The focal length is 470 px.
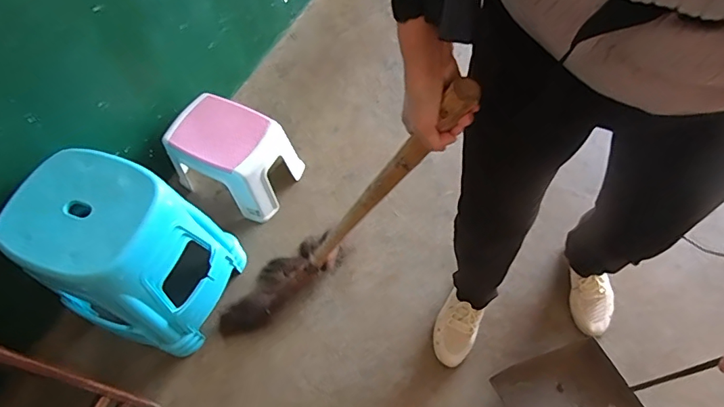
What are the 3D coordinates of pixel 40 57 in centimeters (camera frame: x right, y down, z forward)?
(-61.8, -28.0, 92.7)

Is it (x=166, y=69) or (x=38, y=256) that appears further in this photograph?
(x=166, y=69)

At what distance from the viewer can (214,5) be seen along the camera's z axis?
1.300m

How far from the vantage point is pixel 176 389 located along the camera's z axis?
3.505 ft

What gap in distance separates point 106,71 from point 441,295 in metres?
0.938

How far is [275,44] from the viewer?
1619 mm

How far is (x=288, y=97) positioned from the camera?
1.533m

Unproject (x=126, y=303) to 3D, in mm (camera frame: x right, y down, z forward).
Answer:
(-459, 195, 914)

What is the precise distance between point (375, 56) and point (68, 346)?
3.959ft

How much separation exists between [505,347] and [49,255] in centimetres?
96.2

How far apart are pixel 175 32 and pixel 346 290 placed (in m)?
0.783

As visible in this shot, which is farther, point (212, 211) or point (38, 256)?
point (212, 211)

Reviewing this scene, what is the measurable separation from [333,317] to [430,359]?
0.260 metres

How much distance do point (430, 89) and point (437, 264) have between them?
801 millimetres

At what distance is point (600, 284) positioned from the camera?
1099mm

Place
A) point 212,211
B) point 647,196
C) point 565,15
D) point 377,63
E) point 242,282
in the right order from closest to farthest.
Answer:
point 565,15 < point 647,196 < point 242,282 < point 212,211 < point 377,63

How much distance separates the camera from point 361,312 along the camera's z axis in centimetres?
117.6

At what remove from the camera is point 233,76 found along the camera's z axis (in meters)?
1.485

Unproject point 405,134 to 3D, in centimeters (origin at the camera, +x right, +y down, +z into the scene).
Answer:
(13.4, -20.8, 143.1)

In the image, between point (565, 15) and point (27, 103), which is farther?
point (27, 103)

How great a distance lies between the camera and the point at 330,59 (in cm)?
160.6

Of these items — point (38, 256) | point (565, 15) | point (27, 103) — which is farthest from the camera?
point (27, 103)

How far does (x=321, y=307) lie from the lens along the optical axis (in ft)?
3.861
